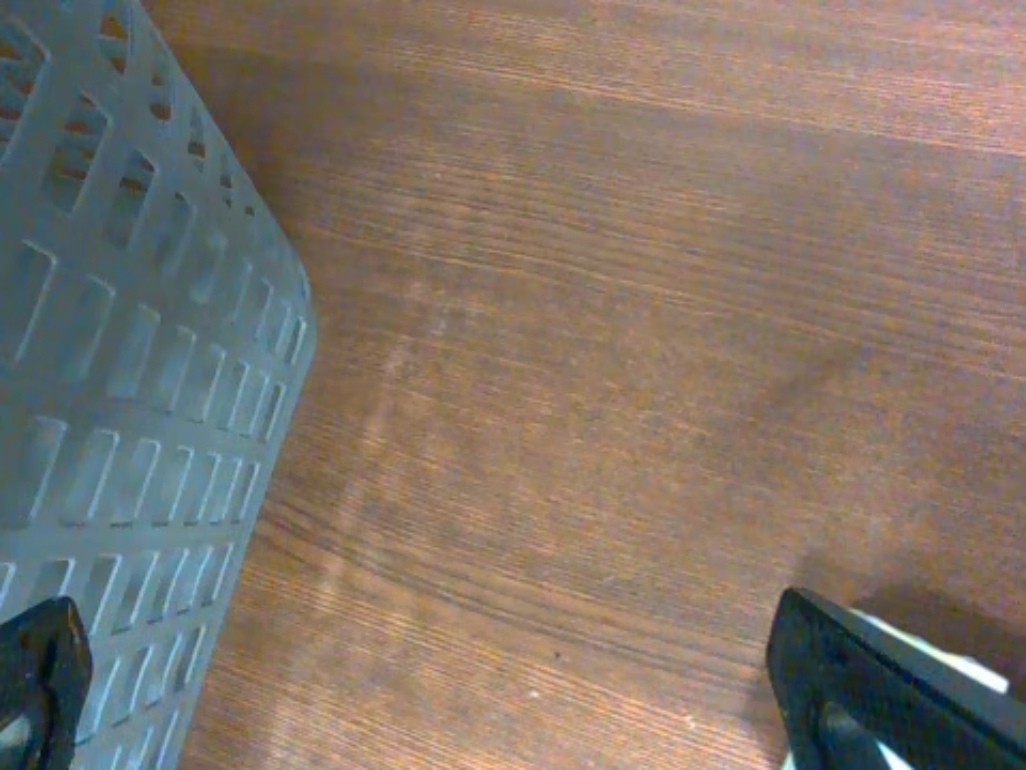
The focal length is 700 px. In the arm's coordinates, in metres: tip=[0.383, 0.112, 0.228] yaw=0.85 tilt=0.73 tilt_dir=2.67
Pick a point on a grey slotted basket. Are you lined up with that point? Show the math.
Grey slotted basket: pixel (30, 313)
Where the gripper would land if lowered straight down: (545, 585)
Offset right in the image ≈ -0.099 m
Offset up in the image ≈ 0.063 m
Image right, in the arm's axes = (cos(yaw), sin(yaw)) = (cos(0.85), sin(0.85)) = (0.660, 0.751)
Image up, in the arm's axes = (-sin(yaw), cos(yaw)) = (-0.751, 0.660)
Move = offset right * image right + offset up * image up = -0.099 * (0.660, 0.751) + 0.063 * (-0.751, 0.660) = (-0.113, -0.033) m
Goal = tip + move = (0.383, 0.112) + (-0.113, -0.033) = (0.270, 0.079) m
Length of the move = sqrt((-0.113)^2 + (-0.033)^2) = 0.118 m
Lined up (within 0.02 m)? 0.118 >= 0.02, so no
